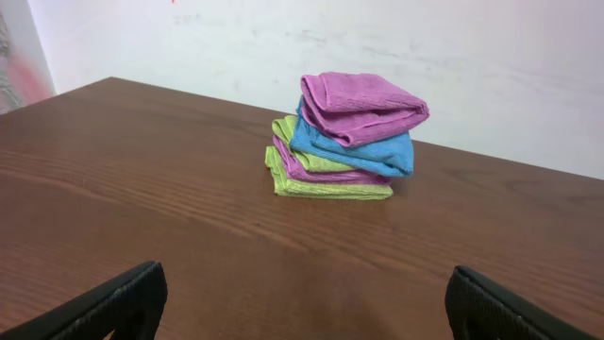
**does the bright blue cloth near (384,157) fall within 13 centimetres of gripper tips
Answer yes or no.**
No.

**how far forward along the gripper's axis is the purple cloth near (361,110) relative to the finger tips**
28.6 centimetres along the approach axis.

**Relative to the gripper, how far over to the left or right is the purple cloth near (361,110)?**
6.8 centimetres right or so.

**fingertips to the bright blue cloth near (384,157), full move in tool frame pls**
Using the gripper's own axes, the move from the fingertips to the bright blue cloth near (384,157) is 9.6 centimetres right, 7.5 centimetres down and 26.7 centimetres forward.

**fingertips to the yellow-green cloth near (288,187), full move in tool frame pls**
It's 2.1 centimetres left, 11.9 centimetres down and 27.0 centimetres forward in the gripper's frame.

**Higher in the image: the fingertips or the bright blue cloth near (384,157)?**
The bright blue cloth near (384,157) is higher in the image.

